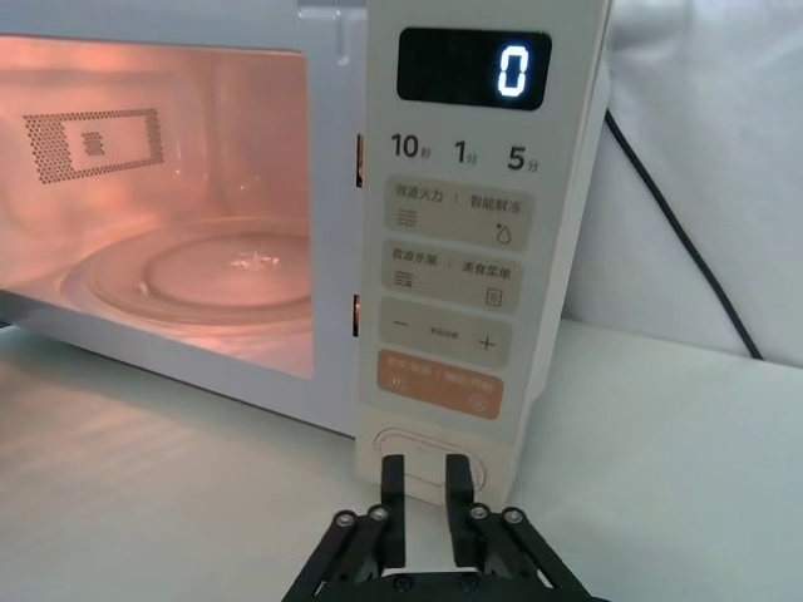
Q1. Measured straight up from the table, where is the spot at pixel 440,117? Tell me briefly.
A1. It's 20.3 cm up.

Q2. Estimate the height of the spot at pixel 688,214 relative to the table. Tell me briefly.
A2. Its height is 12.3 cm.

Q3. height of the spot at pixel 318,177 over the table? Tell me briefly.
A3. Its height is 17.5 cm.

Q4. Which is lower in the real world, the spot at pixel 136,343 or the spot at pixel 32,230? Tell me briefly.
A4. It's the spot at pixel 136,343.

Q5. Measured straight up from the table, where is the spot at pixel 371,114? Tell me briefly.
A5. It's 20.2 cm up.

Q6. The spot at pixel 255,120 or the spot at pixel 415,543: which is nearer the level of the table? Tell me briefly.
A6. It's the spot at pixel 415,543.

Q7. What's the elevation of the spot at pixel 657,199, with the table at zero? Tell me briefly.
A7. It's 13.3 cm up.

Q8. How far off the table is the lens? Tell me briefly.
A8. It's 21.5 cm up.

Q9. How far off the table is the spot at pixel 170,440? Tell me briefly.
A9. It's 0.0 cm up.

